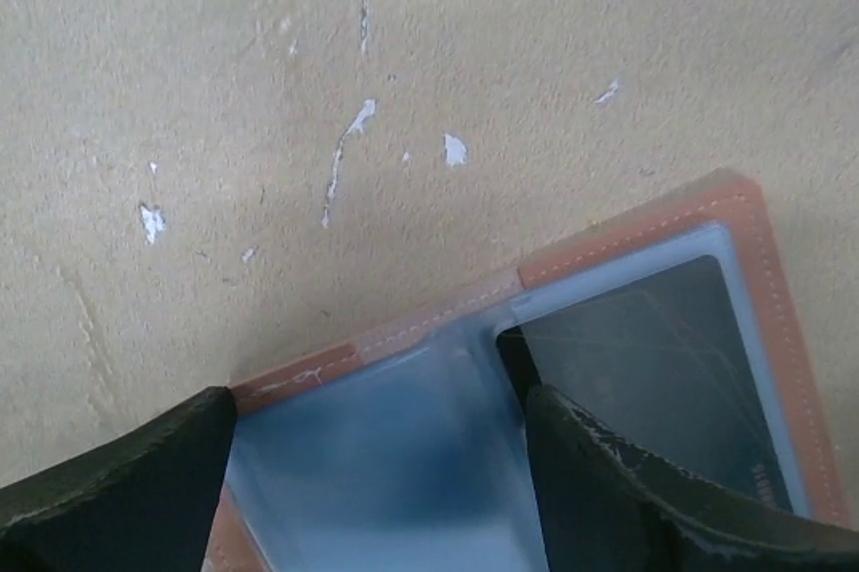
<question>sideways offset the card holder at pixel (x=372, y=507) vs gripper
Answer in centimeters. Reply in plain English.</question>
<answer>Measured left/right from the fingertips, the card holder at pixel (x=372, y=507) sits 0.2 cm left.</answer>
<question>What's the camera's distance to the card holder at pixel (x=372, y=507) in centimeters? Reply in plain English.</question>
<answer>Seen from the camera, the card holder at pixel (x=372, y=507) lies at a depth of 16.1 cm.</answer>
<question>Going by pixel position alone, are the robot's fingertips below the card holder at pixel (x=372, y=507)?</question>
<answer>No.</answer>
